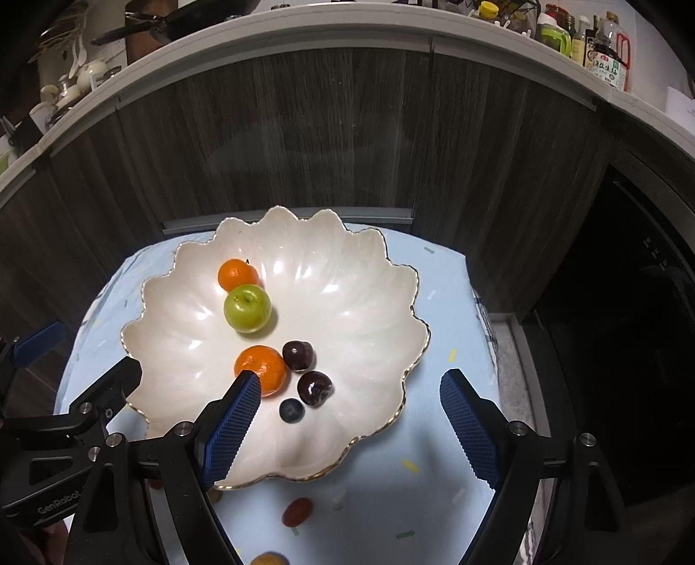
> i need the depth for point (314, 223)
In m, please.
~0.306 metres.
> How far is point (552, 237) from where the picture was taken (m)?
~0.521 metres.
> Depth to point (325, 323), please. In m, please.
~0.283 metres.
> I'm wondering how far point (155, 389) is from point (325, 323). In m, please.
~0.189 metres.
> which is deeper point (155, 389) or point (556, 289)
Point (556, 289).
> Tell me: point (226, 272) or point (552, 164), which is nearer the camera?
Point (226, 272).
